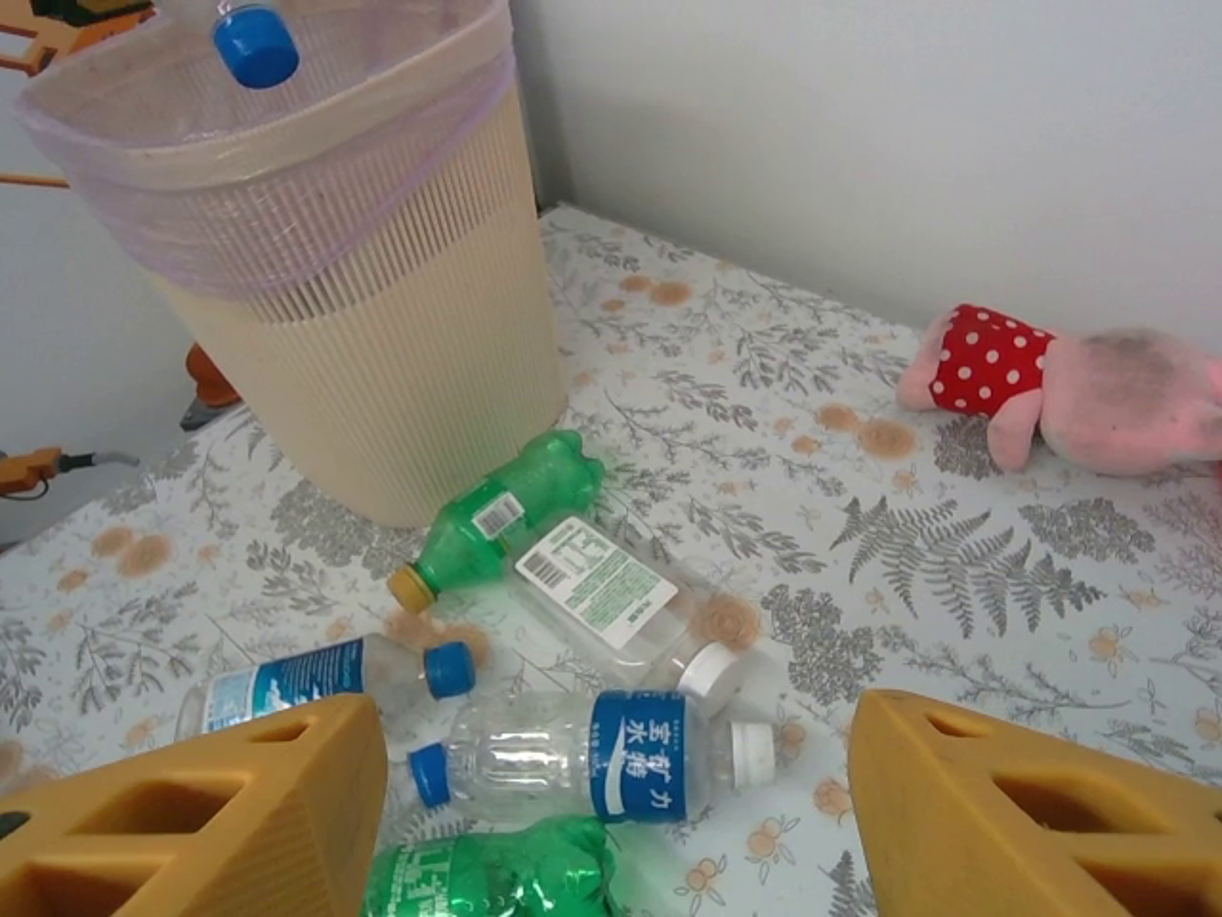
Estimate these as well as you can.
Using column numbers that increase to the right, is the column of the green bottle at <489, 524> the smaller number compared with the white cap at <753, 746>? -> Yes.
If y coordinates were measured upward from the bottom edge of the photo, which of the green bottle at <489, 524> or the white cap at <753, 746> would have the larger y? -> The green bottle.
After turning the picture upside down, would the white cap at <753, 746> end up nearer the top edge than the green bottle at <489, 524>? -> Yes.
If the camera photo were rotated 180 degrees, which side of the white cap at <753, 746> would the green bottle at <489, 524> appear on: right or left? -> Right.
